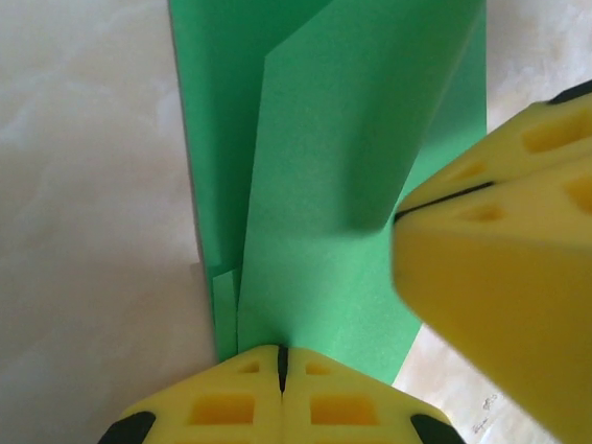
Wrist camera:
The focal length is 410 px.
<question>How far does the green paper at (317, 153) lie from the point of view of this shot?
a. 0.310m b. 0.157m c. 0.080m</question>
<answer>c</answer>
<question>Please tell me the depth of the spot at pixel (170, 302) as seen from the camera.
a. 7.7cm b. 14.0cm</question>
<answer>a</answer>
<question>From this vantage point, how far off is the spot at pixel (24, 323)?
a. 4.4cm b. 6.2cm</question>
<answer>b</answer>
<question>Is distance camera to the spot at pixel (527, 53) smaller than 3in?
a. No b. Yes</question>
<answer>a</answer>
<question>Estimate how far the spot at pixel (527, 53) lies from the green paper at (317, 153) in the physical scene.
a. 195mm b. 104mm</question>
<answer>b</answer>
